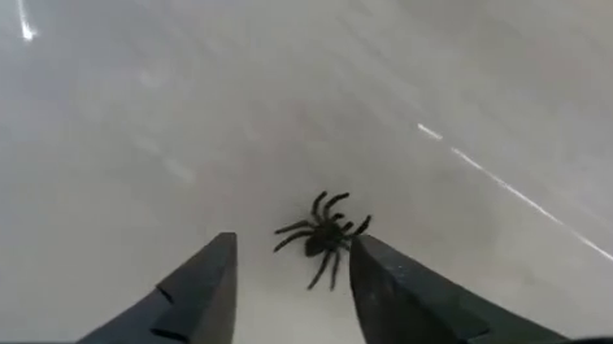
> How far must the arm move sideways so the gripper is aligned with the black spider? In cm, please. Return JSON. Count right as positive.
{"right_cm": 1.3}
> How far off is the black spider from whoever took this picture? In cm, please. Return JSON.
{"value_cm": 15.0}
